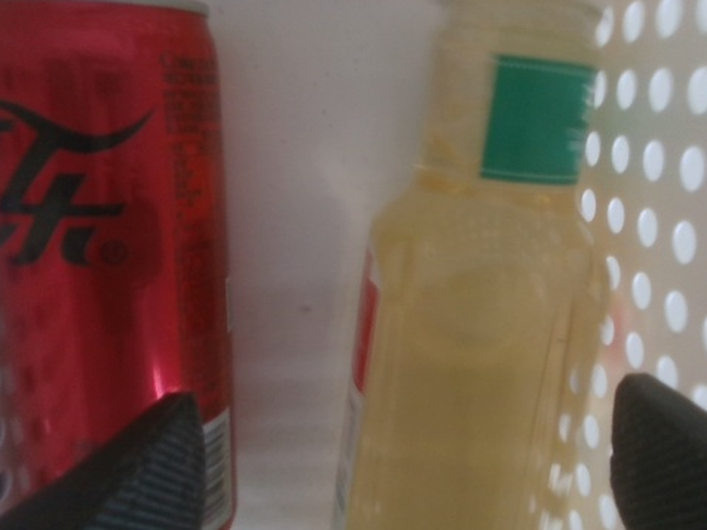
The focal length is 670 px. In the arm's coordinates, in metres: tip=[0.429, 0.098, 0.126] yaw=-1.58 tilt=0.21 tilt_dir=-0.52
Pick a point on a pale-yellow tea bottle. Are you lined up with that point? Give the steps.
Pale-yellow tea bottle: at (471, 339)
Spot straight below the gripper: (392, 371)
Offset right in the picture: about 0.018 m
Offset up in the picture: about 0.008 m
Picture right, in the arm's axes = (cos(yaw), sin(yaw)) = (cos(-1.58), sin(-1.58)) = (-0.009, -1.000)
Picture up, in the arm's axes = (-sin(yaw), cos(yaw)) = (1.000, -0.009)
Move = offset right * picture right + offset up * picture up = 0.018 * (-0.009, -1.000) + 0.008 * (1.000, -0.009) = (0.008, -0.018) m
Goal = tip + move = (0.429, 0.098) + (0.008, -0.018) = (0.437, 0.080) m
Length of the move = sqrt(0.008^2 + (-0.018)^2) = 0.01970 m
Lined up (within 0.02 m)? 0.01970 < 0.02, so yes
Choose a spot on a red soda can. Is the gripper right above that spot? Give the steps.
Red soda can: at (94, 235)
Spot straight below the gripper: (392, 371)
Offset right in the picture: about -0.063 m
Offset up in the picture: about 0.034 m
Picture right, in the arm's axes = (cos(yaw), sin(yaw)) = (cos(-1.58), sin(-1.58)) = (-0.009, -1.000)
Picture up, in the arm's axes = (-sin(yaw), cos(yaw)) = (1.000, -0.009)
Move = offset right * picture right + offset up * picture up = -0.063 * (-0.009, -1.000) + 0.034 * (1.000, -0.009) = (0.035, 0.063) m
Goal = tip + move = (0.429, 0.098) + (0.035, 0.063) = (0.464, 0.161) m
Length of the move = sqrt(0.035^2 + 0.063^2) = 0.072 m
Lined up (within 0.02 m)? 0.072 >= 0.02, so no
